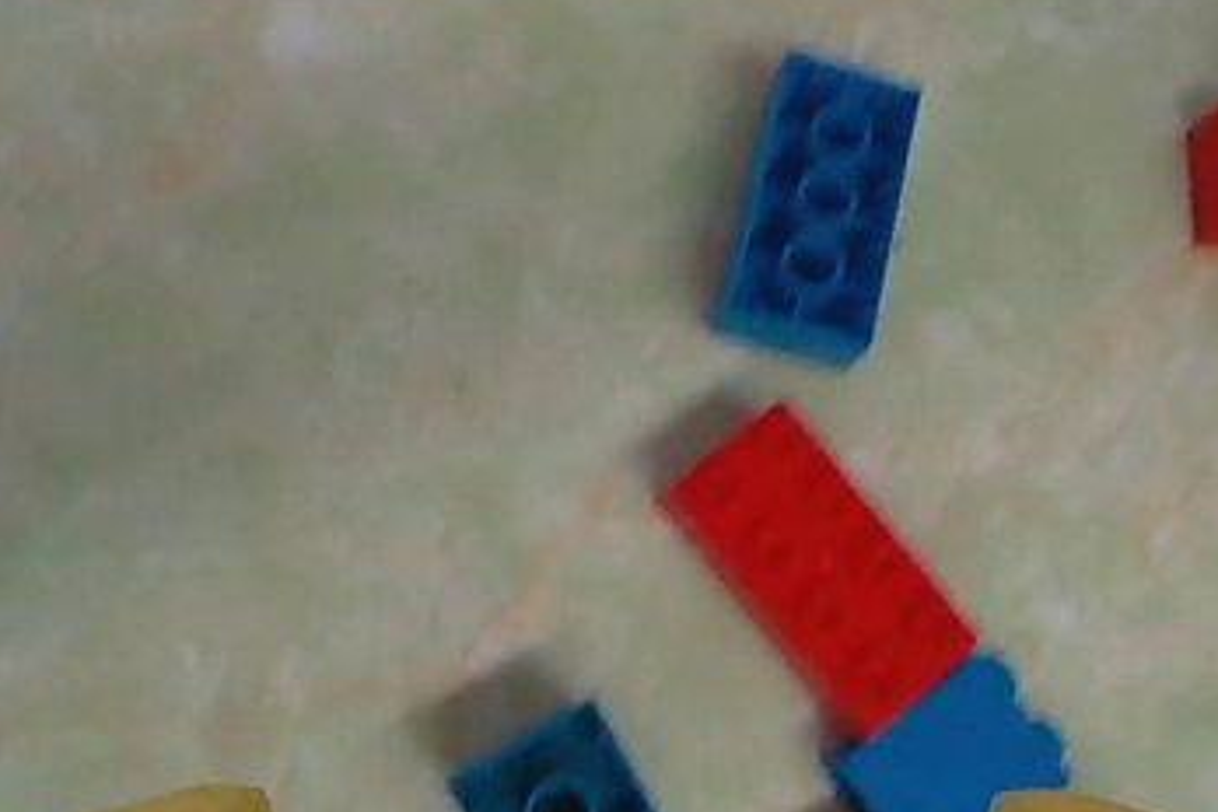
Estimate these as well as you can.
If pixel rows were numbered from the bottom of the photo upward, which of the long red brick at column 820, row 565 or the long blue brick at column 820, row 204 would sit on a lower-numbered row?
the long red brick

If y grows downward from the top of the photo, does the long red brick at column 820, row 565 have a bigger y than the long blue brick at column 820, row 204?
yes

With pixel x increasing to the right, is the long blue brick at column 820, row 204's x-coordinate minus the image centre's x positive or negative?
positive

